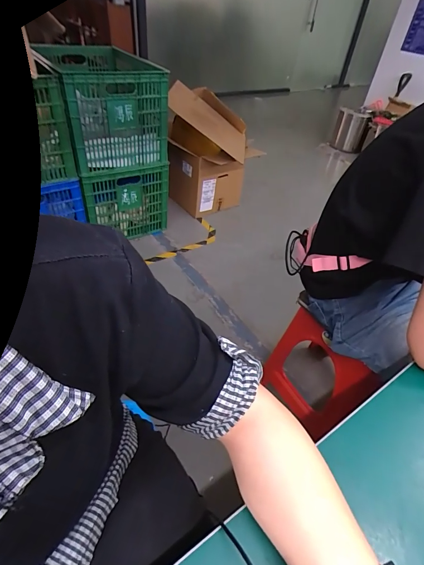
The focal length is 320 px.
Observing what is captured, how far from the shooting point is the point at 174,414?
0.936ft

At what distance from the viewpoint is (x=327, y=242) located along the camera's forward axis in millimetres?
727

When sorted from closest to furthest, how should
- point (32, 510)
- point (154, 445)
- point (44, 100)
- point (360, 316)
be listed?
point (32, 510) → point (154, 445) → point (360, 316) → point (44, 100)

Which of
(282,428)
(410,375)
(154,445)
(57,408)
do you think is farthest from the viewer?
(154,445)

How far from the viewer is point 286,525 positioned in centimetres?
26.1

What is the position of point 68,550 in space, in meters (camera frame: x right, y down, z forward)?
(-0.154, 0.287, 0.341)

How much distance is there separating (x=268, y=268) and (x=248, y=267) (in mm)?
102

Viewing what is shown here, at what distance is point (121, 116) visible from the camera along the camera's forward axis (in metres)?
1.386

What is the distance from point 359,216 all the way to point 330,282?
0.221 meters

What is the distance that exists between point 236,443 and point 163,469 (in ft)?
0.728

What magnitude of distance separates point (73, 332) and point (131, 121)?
147.4cm

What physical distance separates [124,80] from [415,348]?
141.7 centimetres

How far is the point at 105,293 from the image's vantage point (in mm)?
195

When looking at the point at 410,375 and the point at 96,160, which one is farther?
the point at 96,160

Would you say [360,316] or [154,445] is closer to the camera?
[154,445]

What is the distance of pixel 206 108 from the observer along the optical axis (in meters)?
1.750

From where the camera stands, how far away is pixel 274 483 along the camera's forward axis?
0.276m

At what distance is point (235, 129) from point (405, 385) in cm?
175.7

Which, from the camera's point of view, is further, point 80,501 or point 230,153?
point 230,153

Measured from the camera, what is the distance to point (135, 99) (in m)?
1.375

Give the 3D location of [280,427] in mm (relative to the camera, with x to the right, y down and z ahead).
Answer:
(63, 135, 295)

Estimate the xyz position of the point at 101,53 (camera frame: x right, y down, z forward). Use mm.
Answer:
(-569, -1179, 1632)

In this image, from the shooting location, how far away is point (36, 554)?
33.9 centimetres
